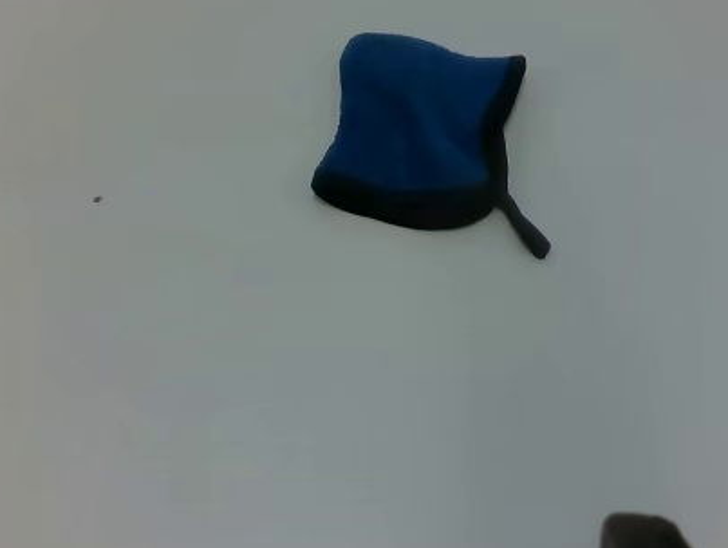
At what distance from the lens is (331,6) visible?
679 mm

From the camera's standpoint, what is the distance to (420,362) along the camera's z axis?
0.542 metres

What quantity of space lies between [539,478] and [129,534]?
0.189 metres

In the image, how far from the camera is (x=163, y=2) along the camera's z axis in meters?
0.684

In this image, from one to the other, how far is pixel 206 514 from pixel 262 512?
0.026 m

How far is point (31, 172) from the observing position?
0.613 metres

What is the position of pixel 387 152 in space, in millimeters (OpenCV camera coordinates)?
(13, -66, 597)

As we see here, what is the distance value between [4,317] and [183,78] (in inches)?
7.05

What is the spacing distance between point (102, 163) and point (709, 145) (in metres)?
0.337

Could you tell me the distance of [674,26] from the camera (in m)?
0.663

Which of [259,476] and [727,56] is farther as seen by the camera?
[727,56]

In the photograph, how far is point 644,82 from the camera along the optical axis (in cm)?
63.9

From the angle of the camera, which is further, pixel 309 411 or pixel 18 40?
pixel 18 40

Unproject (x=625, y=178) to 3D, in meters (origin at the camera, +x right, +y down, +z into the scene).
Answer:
(0.143, -0.052, 0.601)

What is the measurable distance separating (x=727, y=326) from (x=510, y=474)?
138 mm

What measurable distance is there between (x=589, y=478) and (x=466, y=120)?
213 mm

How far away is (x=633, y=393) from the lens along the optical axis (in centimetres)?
53.1

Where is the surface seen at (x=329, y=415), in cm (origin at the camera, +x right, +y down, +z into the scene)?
(-1.7, 6.8, 52.8)

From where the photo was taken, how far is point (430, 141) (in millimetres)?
597

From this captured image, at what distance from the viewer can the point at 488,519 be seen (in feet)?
1.633
